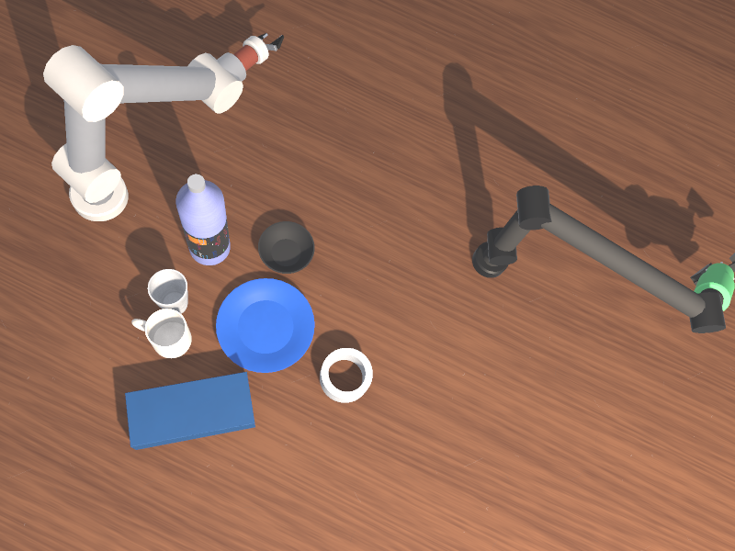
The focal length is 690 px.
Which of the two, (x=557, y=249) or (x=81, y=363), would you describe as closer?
(x=81, y=363)

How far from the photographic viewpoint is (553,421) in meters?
1.490

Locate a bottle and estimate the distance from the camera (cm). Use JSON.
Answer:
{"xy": [204, 220], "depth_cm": 128.4}

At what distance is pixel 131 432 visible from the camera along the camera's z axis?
4.289 ft

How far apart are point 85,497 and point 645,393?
118.2cm

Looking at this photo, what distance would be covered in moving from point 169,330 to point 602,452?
37.37 inches

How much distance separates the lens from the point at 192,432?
1323 millimetres

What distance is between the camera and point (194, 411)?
1335 mm

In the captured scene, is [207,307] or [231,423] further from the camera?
[207,307]

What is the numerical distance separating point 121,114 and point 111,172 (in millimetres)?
271

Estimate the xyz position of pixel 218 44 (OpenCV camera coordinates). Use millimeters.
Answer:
(-363, -561, 1687)

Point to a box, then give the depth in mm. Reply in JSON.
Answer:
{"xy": [189, 410], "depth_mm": 1335}

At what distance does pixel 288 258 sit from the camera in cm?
152.7

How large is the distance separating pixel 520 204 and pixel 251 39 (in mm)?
723

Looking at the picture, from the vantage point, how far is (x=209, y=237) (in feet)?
4.452

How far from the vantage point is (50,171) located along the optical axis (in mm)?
1523

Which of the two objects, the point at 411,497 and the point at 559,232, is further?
the point at 411,497

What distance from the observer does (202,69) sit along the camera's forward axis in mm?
1465

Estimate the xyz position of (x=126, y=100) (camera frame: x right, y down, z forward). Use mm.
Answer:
(-443, -321, 1276)

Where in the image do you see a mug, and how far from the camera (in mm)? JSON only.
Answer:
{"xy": [166, 332], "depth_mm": 1437}

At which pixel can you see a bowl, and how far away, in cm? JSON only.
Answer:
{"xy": [286, 247], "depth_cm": 153.4}
